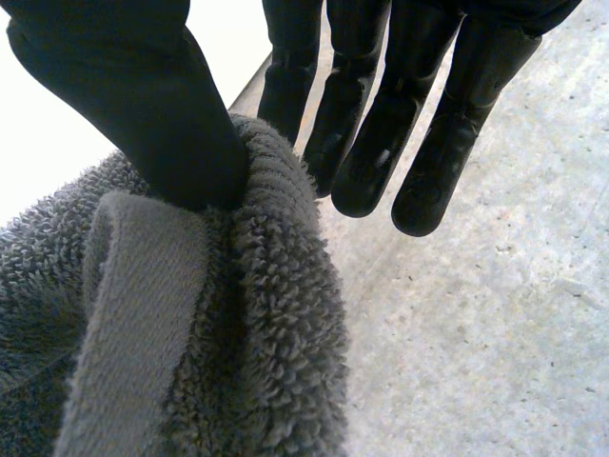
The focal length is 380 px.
- How long would a straight line from the surface at (586, 45) to the surface at (504, 145) be, in m?
- 0.247 meters
- How long would a straight line from the surface at (382, 329) to the surface at (590, 218) be, in m?
- 0.415 meters
- How long would a straight line from the surface at (388, 387) to the surface at (444, 335) be, in m?
- 0.142 meters
- I want to know how far the surface at (586, 45) is from the camera. (Unit: m)
- 0.722 meters
- I want to know how far the surface at (444, 335) is from the camera. (Unit: m)
- 0.682 meters
- Quick one: depth of the surface at (504, 145), in m?
- 0.731 meters
- Find the depth of the surface at (388, 387). (Unit: m)
- 0.693 meters
